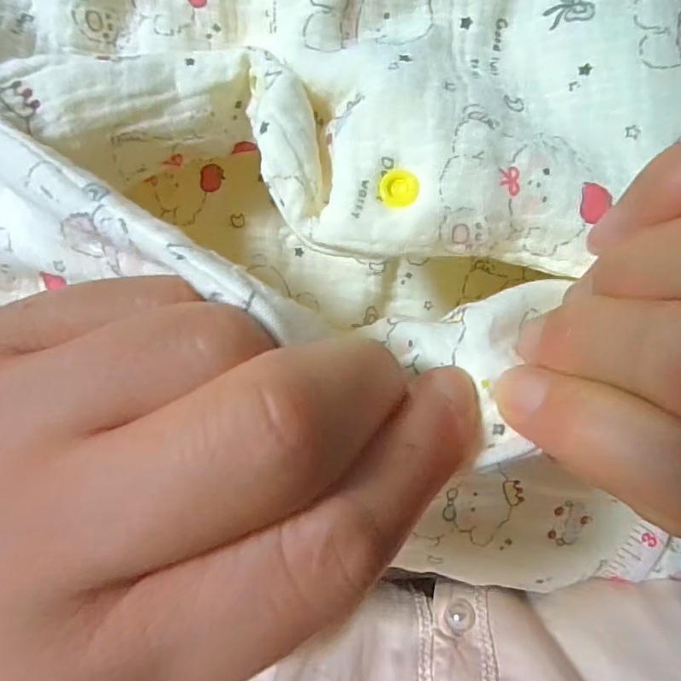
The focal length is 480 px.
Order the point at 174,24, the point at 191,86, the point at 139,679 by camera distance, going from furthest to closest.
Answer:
the point at 174,24 → the point at 191,86 → the point at 139,679

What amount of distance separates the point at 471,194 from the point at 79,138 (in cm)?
11.6

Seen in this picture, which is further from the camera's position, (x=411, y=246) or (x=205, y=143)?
(x=205, y=143)

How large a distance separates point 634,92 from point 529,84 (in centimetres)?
2.9

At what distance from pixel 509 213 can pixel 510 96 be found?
41 millimetres

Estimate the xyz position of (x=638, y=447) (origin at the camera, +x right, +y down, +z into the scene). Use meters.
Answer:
(0.048, 0.017, 0.075)

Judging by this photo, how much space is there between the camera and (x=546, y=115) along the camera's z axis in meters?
0.14

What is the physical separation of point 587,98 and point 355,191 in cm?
7.4

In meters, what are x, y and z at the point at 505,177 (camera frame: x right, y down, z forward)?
(0.043, -0.043, 0.123)

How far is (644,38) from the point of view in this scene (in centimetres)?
13.0

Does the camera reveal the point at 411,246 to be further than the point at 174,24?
No

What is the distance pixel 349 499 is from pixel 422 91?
0.11 meters

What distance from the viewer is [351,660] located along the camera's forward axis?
0.20m

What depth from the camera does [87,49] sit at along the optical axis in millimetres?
167

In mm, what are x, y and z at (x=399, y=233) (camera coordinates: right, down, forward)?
(15, -28, 122)

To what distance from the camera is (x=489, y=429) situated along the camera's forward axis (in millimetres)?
99

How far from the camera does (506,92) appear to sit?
0.14 meters

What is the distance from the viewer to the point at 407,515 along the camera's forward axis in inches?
3.03

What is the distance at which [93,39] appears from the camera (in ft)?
0.55

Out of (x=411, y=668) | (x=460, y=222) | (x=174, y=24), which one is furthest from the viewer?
(x=411, y=668)

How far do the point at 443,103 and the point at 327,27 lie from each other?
50mm

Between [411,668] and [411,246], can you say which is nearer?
[411,246]

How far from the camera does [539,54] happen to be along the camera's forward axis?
0.14 meters
